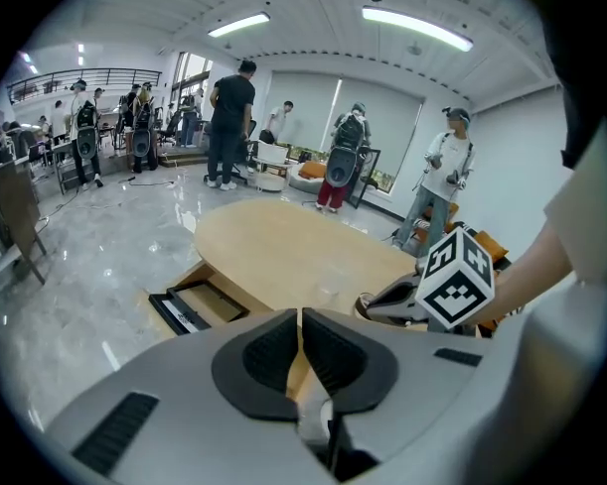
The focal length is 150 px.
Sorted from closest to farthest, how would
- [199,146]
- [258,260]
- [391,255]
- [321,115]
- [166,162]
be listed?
1. [258,260]
2. [391,255]
3. [166,162]
4. [321,115]
5. [199,146]

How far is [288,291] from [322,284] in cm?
8.2

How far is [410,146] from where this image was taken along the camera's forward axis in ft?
7.452

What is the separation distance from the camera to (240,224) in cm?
42.7

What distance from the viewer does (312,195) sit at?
2512 millimetres

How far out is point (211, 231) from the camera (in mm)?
363

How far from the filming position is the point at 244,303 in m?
0.338

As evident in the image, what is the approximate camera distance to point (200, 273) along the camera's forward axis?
32.2 centimetres

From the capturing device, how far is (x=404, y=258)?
527 millimetres

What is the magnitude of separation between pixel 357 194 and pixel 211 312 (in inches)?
107.89

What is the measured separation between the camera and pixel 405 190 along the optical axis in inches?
104.87

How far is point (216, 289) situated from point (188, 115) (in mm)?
4543

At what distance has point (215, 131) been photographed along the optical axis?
1352 mm

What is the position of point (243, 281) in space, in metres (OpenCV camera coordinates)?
(-0.116, 0.076, 0.275)

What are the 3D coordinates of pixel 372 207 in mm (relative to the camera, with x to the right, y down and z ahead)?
(1462, -733, 2989)

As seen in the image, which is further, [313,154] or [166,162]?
[313,154]

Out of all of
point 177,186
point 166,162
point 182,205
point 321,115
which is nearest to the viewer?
point 182,205

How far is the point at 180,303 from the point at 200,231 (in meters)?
0.194

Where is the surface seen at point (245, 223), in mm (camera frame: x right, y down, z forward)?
(-176, -57, 437)

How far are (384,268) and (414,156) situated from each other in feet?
10.652

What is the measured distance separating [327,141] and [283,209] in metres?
3.122

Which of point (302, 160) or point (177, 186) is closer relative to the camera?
point (177, 186)
